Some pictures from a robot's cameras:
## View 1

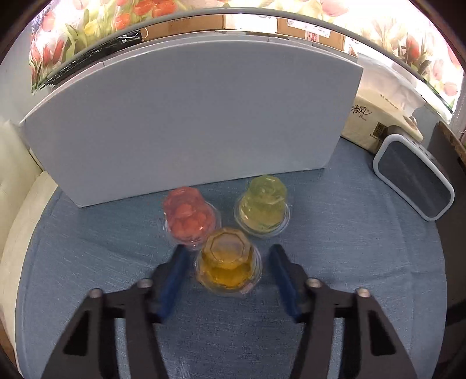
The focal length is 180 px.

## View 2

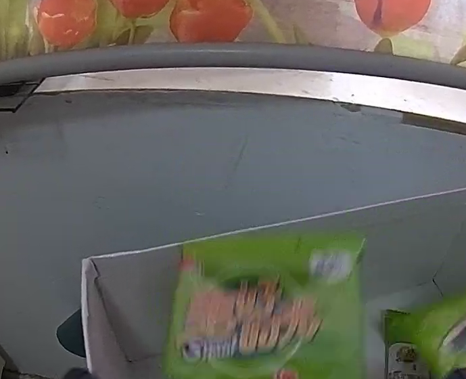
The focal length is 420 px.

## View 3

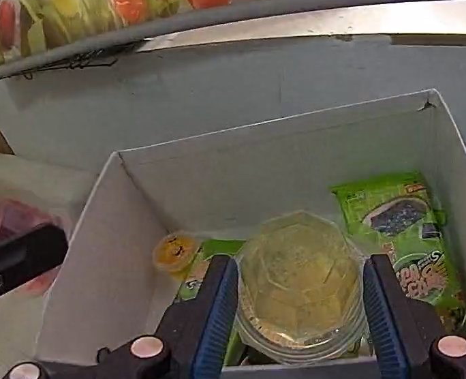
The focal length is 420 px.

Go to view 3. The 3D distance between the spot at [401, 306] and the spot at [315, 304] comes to 2 centimeters.
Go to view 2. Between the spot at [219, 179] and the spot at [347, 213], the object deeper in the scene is the spot at [219, 179].
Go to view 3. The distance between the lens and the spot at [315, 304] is 10 centimeters.
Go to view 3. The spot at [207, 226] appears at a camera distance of 43 centimeters.
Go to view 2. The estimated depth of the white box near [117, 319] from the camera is 25 centimeters.
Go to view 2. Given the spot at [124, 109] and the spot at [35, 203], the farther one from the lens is the spot at [35, 203].
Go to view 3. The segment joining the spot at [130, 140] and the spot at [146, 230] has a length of 33 centimeters.
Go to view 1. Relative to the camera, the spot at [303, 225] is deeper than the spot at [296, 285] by 7 centimeters.
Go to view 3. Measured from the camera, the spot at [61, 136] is 83 centimeters away.
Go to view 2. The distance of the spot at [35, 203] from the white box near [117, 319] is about 26 centimeters.
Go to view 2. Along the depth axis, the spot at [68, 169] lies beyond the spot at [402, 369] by 14 centimeters.
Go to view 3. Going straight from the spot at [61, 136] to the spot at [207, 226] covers 54 centimeters.
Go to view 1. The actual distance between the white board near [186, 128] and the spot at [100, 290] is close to 11 centimeters.
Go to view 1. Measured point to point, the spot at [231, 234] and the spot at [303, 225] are 7 centimeters apart.
